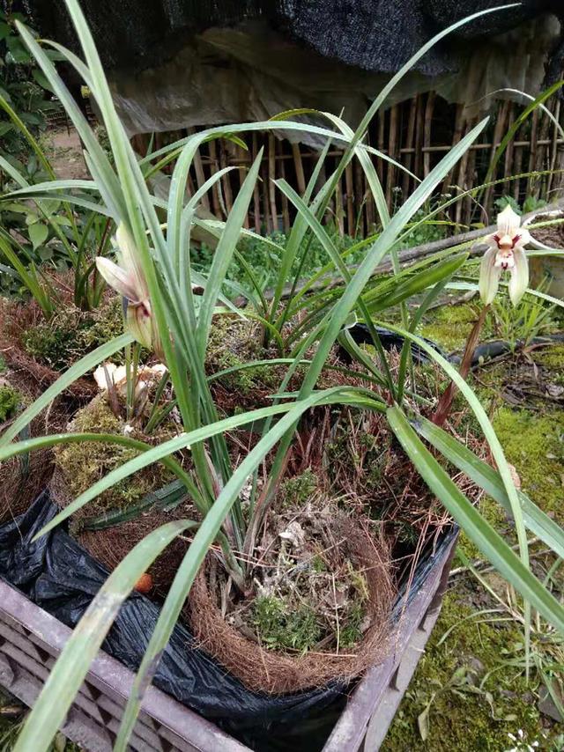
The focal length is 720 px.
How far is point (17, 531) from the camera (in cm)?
55.6
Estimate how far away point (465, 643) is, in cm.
69.7
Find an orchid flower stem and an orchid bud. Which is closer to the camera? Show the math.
Orchid flower stem: pixel (463, 371), depth ≈ 46.8 cm
Orchid bud: pixel (131, 289), depth ≈ 36.1 cm
Compare the depths: 36.1 < 46.8
Answer: orchid bud
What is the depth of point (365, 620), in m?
0.441
